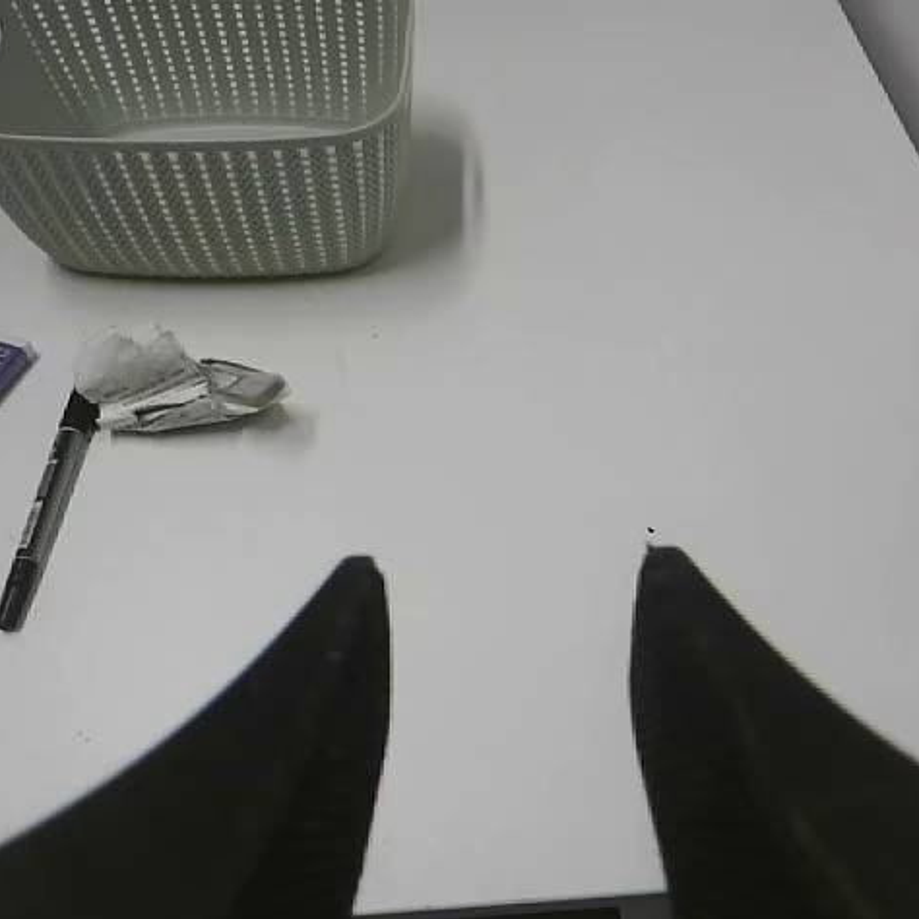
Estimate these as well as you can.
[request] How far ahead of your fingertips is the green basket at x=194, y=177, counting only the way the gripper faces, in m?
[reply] Roughly 0.315 m
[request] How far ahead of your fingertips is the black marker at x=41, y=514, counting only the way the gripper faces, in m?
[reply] Roughly 0.234 m
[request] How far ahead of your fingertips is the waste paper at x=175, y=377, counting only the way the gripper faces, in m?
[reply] Roughly 0.281 m
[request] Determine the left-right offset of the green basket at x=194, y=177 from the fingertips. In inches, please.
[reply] Left 5.1 in
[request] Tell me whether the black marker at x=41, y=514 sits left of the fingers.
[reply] Yes
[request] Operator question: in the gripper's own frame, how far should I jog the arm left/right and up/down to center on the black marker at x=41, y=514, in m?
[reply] Left 0.183 m, down 0.113 m
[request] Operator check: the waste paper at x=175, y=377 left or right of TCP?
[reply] Left
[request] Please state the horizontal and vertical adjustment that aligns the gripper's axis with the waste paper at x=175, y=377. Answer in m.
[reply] Left 0.139 m, down 0.074 m
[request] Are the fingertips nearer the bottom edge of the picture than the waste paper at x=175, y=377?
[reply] Yes
